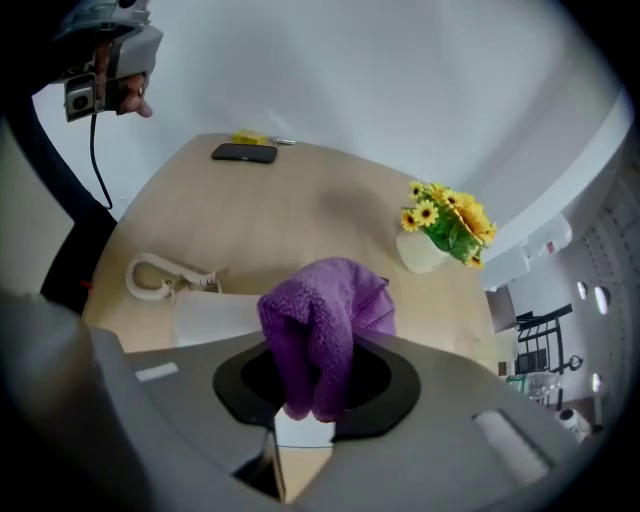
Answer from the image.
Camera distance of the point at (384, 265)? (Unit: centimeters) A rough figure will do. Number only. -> 28
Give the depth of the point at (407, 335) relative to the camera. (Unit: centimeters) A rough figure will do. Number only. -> 23
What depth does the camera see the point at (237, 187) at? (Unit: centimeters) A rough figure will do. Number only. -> 29
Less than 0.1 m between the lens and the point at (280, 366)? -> Yes.
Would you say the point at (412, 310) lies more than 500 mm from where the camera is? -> No.
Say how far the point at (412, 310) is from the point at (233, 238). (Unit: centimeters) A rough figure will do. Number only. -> 35
